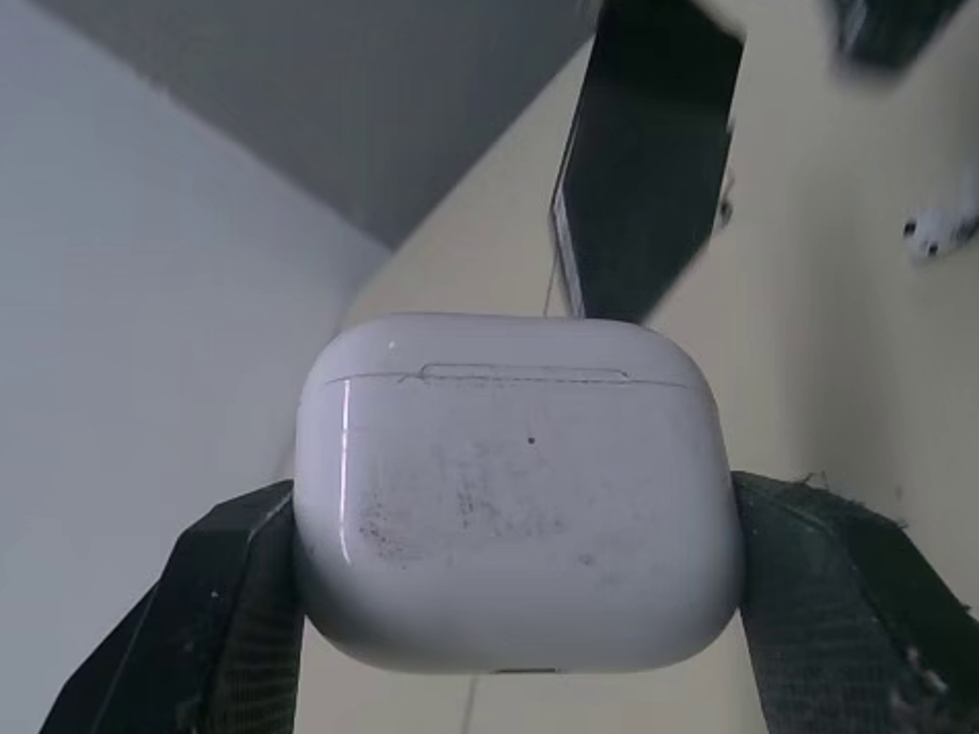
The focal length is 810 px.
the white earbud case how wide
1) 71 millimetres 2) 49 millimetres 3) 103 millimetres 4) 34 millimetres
2) 49 millimetres
